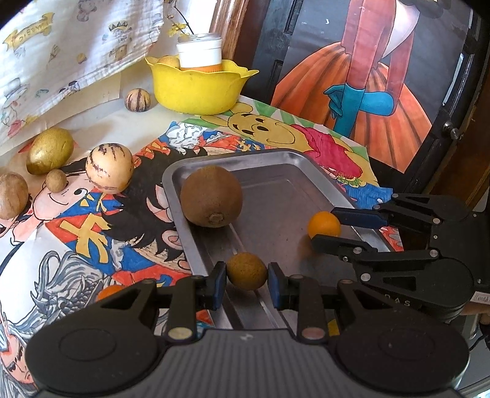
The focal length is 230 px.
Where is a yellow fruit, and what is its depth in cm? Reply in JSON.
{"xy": [324, 223], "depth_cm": 20.3}
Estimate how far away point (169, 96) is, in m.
0.347
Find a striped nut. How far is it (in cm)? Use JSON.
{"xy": [138, 101], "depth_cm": 34.9}
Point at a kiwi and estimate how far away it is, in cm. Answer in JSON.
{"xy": [211, 197], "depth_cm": 18.5}
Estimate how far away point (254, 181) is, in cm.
27.1
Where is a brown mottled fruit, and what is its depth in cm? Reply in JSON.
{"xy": [109, 166], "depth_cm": 17.9}
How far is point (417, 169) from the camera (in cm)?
72.0
